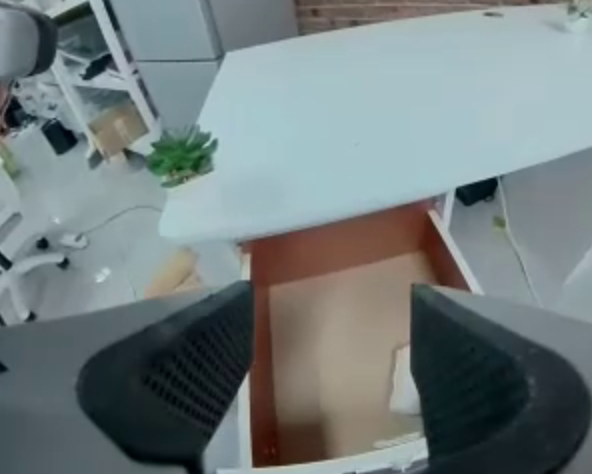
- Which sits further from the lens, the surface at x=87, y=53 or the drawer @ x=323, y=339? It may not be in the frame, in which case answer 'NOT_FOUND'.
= surface at x=87, y=53
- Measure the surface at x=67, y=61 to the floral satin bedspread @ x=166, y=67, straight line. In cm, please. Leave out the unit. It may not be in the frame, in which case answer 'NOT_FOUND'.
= NOT_FOUND
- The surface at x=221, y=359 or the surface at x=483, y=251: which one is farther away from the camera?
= surface at x=483, y=251
